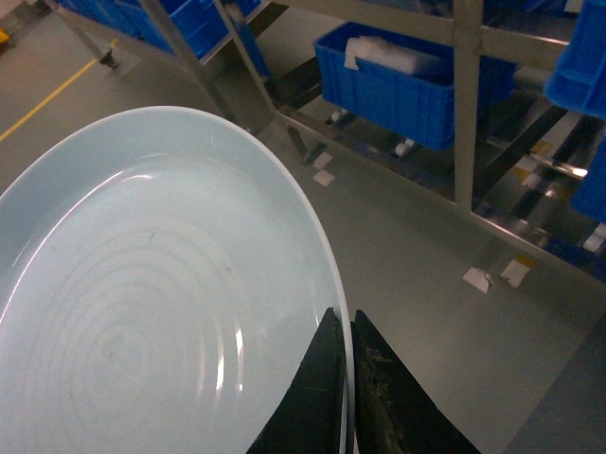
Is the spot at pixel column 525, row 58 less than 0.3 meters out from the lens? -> No.
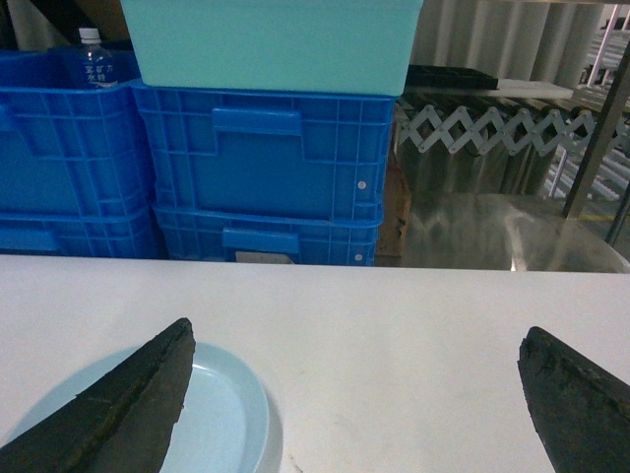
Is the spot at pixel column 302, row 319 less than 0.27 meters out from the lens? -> No.
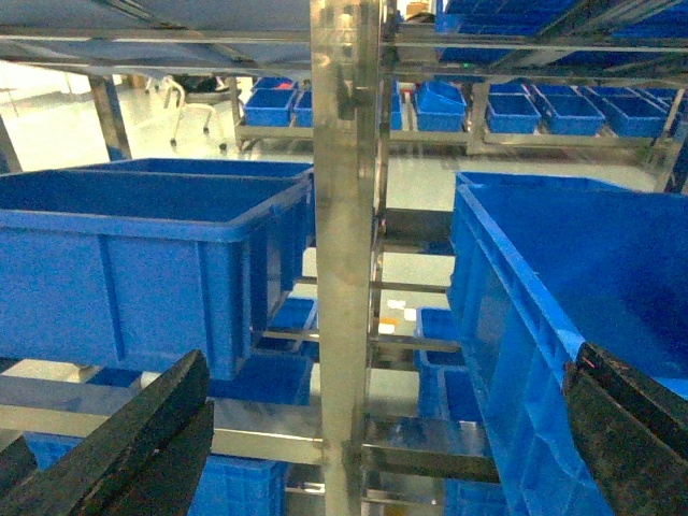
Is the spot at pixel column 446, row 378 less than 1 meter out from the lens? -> Yes.
